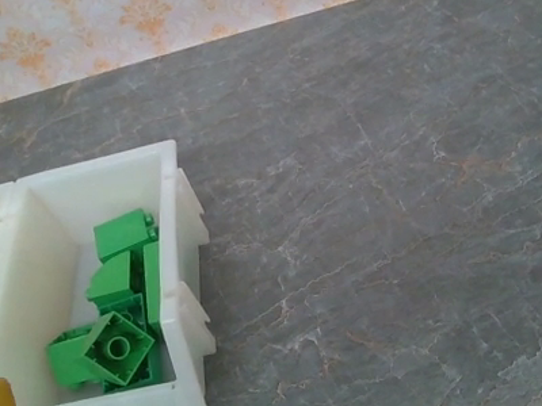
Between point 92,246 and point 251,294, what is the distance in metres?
0.14

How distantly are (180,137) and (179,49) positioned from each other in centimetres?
15.4

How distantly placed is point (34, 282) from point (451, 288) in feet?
0.90

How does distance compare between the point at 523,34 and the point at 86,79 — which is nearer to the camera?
the point at 523,34

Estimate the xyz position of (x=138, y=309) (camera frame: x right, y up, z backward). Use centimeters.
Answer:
(-8.9, -7.2, -35.9)

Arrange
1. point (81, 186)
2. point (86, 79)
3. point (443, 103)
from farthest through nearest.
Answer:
point (86, 79), point (443, 103), point (81, 186)

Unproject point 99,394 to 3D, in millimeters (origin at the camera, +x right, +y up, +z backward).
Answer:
(-111, -125, -344)

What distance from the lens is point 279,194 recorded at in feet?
1.38

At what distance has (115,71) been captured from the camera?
59.1 cm

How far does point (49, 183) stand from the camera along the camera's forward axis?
37.4 centimetres

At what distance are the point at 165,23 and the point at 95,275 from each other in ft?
1.10

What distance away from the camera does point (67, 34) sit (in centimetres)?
58.6

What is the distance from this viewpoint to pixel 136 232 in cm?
38.3

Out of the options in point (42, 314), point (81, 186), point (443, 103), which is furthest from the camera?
point (443, 103)

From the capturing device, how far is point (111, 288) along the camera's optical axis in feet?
1.17

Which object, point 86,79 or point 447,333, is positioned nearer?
point 447,333

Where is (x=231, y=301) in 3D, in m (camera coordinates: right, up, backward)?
(-0.028, -0.069, -0.371)

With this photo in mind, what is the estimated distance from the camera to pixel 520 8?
497 millimetres

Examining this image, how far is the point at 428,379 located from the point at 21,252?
268 millimetres

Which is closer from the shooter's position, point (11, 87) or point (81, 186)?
point (81, 186)

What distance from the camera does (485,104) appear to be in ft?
1.41

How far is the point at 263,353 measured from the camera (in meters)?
0.34

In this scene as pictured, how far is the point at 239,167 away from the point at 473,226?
19.5 cm
